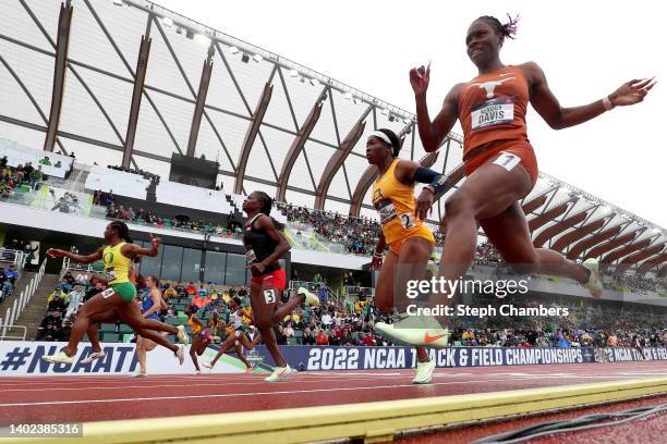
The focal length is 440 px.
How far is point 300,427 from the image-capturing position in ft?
3.51

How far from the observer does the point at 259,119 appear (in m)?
27.2

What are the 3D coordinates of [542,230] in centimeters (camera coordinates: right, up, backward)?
(1975, -77, -4150)

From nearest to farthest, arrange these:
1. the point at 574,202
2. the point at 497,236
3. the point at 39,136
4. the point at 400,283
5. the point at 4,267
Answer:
the point at 497,236 < the point at 400,283 < the point at 4,267 < the point at 39,136 < the point at 574,202

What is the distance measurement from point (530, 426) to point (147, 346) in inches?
291

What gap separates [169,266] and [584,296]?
25919 millimetres

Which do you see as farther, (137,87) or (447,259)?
(137,87)

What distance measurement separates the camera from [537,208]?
127 feet

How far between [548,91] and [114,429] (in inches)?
117

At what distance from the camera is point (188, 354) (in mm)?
10273

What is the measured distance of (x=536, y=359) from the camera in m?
17.1

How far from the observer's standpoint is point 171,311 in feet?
45.8

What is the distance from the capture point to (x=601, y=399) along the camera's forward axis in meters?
2.07

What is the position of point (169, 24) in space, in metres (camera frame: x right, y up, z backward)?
(-8.48, 10.23, -22.69)

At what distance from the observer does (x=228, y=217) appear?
2412cm

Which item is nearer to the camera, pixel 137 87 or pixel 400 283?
pixel 400 283

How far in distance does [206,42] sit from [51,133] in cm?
967

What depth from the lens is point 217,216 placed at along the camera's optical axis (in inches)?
938

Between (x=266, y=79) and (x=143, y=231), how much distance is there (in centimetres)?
1231

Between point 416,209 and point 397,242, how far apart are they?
128cm

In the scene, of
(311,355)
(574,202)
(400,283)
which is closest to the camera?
(400,283)

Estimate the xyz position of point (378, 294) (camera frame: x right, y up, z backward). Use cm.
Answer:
(37, -59, -355)

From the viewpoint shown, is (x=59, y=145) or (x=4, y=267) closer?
(x=4, y=267)
